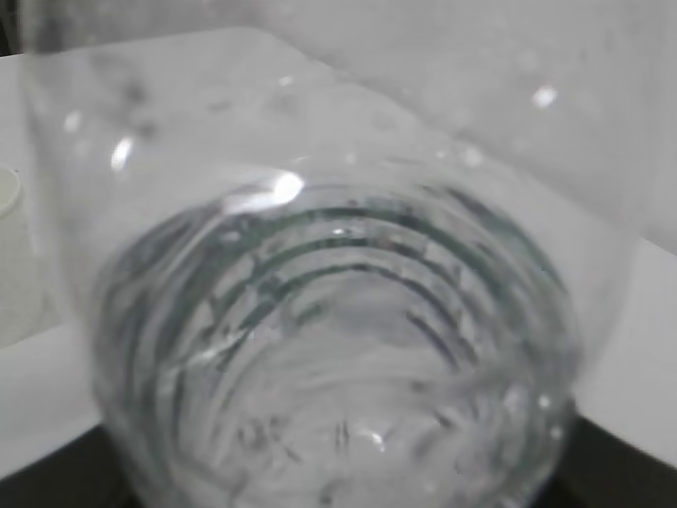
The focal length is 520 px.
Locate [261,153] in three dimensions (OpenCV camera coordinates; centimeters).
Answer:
(-7.5, -7.7, 49.3)

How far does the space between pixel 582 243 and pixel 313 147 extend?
257 mm

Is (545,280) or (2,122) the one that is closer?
(545,280)

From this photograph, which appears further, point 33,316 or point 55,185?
point 55,185

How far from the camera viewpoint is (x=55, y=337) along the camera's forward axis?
1.015ft

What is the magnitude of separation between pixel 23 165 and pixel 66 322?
210mm

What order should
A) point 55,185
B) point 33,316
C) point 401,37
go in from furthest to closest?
point 401,37 > point 55,185 > point 33,316

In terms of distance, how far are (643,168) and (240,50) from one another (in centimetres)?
52.4

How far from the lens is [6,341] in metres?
0.30

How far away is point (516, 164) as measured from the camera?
50.4 cm

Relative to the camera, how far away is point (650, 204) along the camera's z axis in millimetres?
418

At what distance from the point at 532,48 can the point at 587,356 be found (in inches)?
10.48

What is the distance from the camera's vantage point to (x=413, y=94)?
1.899 feet

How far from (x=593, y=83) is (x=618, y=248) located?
133 mm

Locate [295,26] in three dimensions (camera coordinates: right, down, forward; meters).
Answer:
(-0.060, -0.278, 0.699)

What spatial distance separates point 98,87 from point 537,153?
47.8 centimetres

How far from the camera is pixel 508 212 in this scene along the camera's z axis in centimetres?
44.4

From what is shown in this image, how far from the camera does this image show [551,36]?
0.43 m

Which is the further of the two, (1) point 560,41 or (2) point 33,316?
(1) point 560,41

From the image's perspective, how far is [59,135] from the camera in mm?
487

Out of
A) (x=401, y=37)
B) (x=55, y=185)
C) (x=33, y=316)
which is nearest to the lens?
(x=33, y=316)

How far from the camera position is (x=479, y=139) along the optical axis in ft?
1.73

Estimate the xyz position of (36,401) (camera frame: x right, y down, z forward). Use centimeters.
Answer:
(-16.0, 8.8, 27.4)
